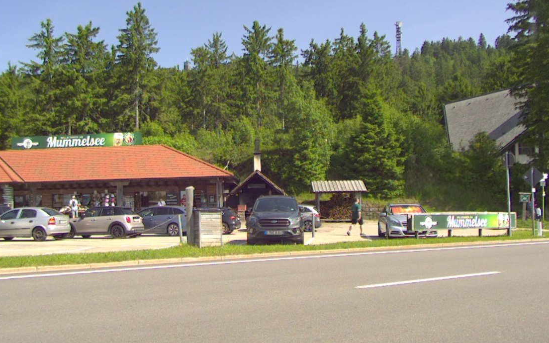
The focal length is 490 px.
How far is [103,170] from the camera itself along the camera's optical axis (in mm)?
33357

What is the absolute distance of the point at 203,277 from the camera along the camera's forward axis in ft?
27.2

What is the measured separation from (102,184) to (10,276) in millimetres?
29472

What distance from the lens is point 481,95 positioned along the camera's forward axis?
7207 centimetres

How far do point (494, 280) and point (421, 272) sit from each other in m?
1.20

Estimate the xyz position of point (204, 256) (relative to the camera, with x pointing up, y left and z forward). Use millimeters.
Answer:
(-1812, 1550, 10650)

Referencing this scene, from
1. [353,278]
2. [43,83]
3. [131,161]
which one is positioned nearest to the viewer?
[353,278]

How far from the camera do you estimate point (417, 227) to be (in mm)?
18548

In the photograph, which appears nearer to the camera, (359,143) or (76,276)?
(76,276)

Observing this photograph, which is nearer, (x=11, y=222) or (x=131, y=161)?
(x=11, y=222)

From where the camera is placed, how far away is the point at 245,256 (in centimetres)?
1086

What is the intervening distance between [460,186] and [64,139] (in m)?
31.7

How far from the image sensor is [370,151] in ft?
129

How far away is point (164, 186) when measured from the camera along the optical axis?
35.8m

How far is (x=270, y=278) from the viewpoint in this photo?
819cm

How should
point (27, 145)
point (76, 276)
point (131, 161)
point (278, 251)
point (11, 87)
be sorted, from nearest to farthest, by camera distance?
1. point (76, 276)
2. point (278, 251)
3. point (131, 161)
4. point (27, 145)
5. point (11, 87)

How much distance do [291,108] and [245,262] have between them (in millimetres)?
33657

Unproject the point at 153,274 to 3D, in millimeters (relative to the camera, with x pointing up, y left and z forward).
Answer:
(-1727, 2112, 8269)

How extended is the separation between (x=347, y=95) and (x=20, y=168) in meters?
53.4

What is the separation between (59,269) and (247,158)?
35844 mm

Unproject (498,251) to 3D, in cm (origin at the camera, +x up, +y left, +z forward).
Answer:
(-204, -581, 1365)

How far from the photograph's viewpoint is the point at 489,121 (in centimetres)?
6676

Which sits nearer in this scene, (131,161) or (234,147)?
(131,161)
